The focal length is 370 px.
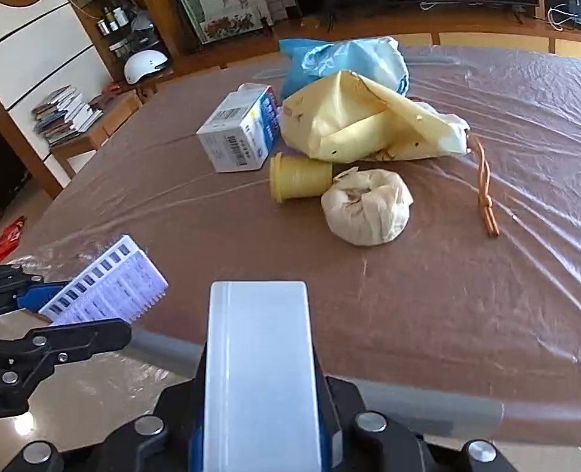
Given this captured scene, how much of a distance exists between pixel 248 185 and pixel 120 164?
0.706 feet

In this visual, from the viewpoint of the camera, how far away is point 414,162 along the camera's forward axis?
27.1cm

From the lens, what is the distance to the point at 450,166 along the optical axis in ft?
0.850

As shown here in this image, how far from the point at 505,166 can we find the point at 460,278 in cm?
11.6

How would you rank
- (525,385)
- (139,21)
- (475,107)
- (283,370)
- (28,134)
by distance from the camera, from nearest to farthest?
(283,370) < (525,385) < (475,107) < (28,134) < (139,21)

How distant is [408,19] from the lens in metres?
1.475

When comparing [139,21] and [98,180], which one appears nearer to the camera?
[98,180]

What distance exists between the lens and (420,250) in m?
0.214

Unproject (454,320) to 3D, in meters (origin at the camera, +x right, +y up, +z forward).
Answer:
(0.087, -0.043, 0.177)

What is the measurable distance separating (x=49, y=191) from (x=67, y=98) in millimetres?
667

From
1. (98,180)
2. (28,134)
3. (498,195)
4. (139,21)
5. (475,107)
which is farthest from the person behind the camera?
(139,21)

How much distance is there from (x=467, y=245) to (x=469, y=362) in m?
0.076

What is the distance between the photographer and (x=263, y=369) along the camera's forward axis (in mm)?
86

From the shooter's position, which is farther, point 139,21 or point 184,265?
point 139,21

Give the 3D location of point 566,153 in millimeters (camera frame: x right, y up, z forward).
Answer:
(230, 74, 238)

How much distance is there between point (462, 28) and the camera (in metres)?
1.324

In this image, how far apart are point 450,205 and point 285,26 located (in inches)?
78.03

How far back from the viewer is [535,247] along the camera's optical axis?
0.191 meters

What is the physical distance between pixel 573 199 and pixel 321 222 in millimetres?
190

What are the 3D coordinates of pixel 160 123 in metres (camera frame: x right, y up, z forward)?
(-0.178, 0.160, 0.474)

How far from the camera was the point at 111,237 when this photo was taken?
0.312 meters

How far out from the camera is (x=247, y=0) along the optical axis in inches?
73.31

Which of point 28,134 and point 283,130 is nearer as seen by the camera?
point 283,130
